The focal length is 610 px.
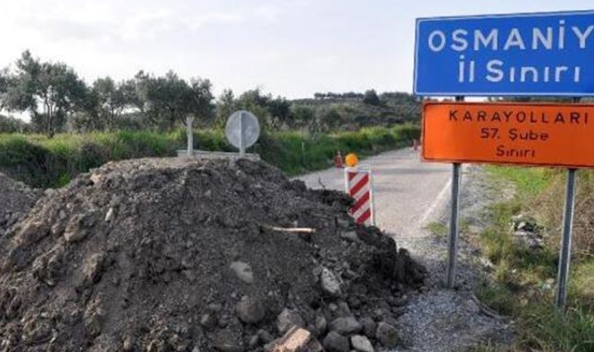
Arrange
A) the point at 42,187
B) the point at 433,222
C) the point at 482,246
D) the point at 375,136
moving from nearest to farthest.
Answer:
the point at 482,246 < the point at 433,222 < the point at 42,187 < the point at 375,136

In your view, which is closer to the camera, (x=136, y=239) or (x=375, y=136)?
(x=136, y=239)

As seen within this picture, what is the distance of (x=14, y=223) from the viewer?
619cm

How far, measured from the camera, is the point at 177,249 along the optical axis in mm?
4875

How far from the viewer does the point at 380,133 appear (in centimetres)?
4126

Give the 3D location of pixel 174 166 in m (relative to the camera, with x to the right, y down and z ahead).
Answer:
(-1.18, -0.09, 5.88)

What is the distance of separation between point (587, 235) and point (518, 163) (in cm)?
252

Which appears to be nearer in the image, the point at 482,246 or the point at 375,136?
the point at 482,246

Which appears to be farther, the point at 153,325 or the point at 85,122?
the point at 85,122

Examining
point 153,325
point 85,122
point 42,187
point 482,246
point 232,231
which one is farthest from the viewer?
point 85,122

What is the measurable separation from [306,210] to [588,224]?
12.5 ft

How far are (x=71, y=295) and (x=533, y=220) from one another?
23.9 ft

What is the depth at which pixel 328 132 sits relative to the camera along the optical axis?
112ft

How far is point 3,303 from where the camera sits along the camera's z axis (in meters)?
4.91

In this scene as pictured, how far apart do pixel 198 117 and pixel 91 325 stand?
2995cm

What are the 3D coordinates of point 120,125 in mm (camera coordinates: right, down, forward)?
(-9565, -2721, 32859)

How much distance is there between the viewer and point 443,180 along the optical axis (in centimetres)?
1812

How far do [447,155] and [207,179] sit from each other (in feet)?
7.63

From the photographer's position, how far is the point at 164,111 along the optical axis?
34.8 m

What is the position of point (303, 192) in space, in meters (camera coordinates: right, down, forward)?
(0.07, 0.19, 6.75)

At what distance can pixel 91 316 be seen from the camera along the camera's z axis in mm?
4520

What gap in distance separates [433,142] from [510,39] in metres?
1.18

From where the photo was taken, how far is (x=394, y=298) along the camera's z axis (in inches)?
215
